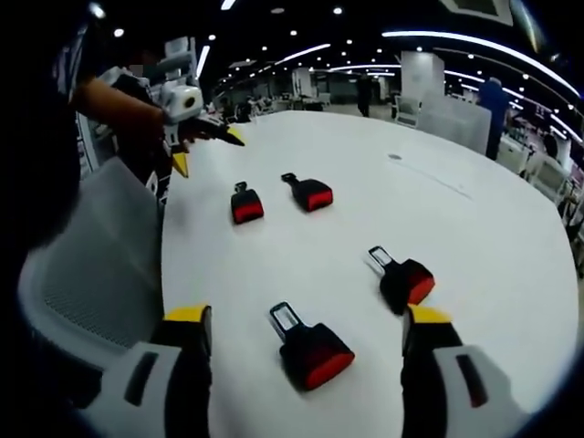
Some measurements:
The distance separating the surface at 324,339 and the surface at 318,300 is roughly 2.4 inches.
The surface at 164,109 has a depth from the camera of 9.6 inches.
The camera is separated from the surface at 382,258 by 8.3 inches.
